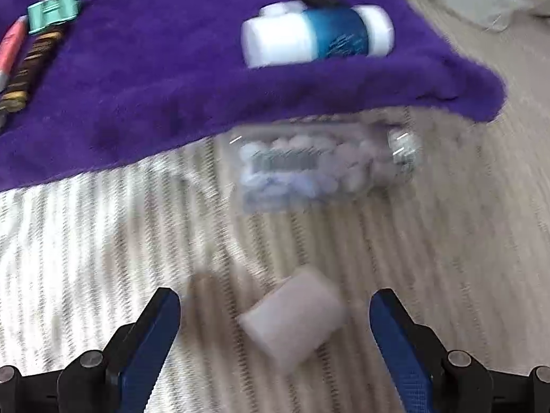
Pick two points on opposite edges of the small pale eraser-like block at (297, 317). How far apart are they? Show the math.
Real size ≈ 2.7 cm
Endpoints: (274, 288), (320, 346)
Apparent size = √((320 − 274)² + (346 − 288)²) = 74 px
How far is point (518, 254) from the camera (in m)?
0.15
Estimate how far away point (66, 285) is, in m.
0.13
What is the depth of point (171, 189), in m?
0.15
